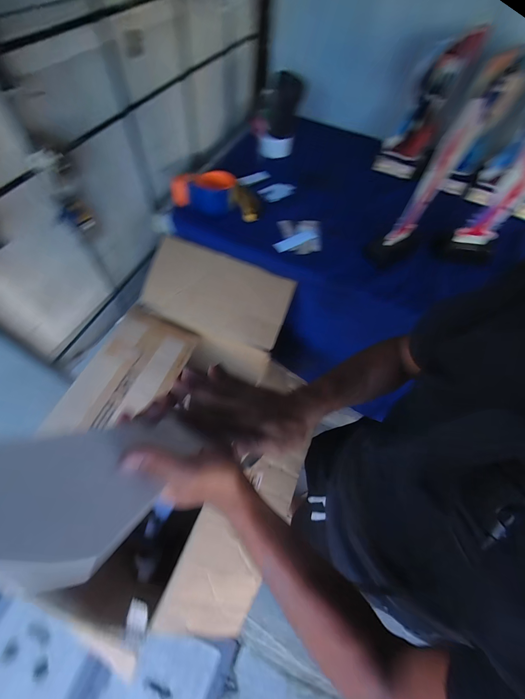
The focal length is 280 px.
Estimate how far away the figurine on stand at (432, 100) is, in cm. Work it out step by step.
Endpoints: (479, 25), (402, 180)
True size ≈ 45.4 cm
Apparent size = √((479 - 402)² + (180 - 25)²) = 173 px
Depth = focal length · true size / apparent size = 280 · 45.4 / 173 = 73.5 cm
